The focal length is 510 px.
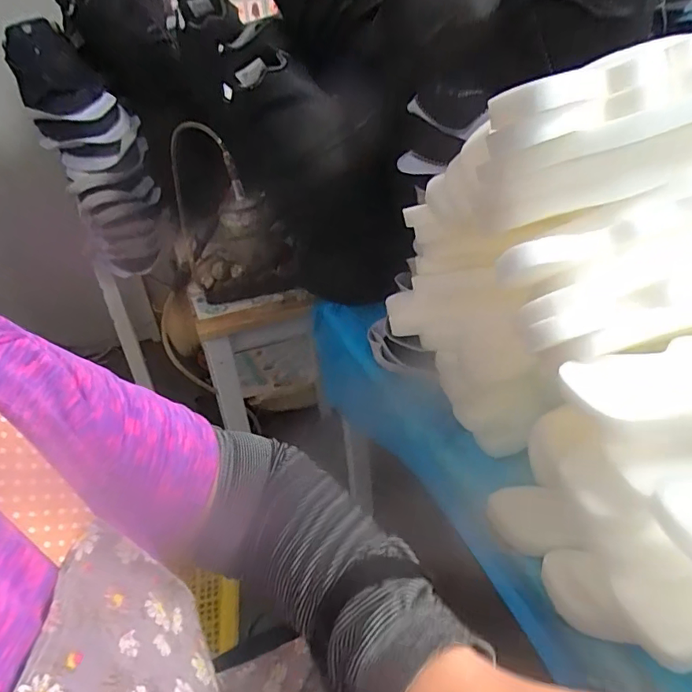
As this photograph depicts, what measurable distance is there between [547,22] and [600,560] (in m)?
0.533

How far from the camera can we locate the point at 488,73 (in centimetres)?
66.1

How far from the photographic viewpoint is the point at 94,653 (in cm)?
23.7

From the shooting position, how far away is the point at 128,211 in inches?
49.83

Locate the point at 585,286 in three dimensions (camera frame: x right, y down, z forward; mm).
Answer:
(174, -43, 370)

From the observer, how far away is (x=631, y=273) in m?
0.387

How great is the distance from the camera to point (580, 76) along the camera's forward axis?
35.6cm

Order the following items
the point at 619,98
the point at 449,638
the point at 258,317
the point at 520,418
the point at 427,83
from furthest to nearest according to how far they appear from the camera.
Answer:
the point at 258,317 → the point at 427,83 → the point at 520,418 → the point at 619,98 → the point at 449,638

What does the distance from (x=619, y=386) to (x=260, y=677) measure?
464mm

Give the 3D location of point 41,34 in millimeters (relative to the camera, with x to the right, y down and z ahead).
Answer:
(-613, -627, 1071)

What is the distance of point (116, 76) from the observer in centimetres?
109.2

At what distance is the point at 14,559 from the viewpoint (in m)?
0.226

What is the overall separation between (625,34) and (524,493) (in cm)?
52.4

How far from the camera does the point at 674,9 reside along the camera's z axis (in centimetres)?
63.6

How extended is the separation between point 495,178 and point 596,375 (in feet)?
0.565

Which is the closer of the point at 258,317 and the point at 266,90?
the point at 266,90

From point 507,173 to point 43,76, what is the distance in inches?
41.75

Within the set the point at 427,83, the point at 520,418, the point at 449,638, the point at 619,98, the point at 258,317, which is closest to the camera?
the point at 449,638

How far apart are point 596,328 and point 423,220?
9.46 inches

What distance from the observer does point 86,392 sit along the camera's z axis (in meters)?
0.294

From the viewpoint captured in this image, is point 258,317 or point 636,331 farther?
point 258,317

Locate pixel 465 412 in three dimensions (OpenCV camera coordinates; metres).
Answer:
(0.126, 0.071, 0.534)

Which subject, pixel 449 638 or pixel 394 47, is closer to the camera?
pixel 449 638
